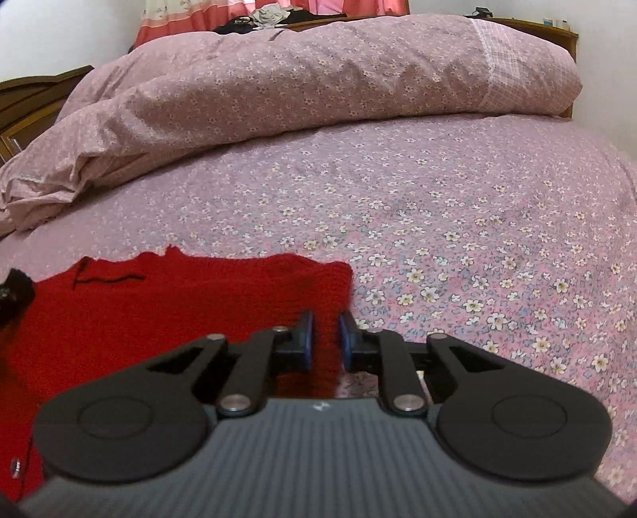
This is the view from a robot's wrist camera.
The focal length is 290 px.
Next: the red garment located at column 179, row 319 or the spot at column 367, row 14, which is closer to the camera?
The red garment located at column 179, row 319.
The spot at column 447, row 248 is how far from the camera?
About 20 cm.
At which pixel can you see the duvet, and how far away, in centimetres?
column 319, row 80, 39 cm
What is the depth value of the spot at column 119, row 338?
About 15 cm.
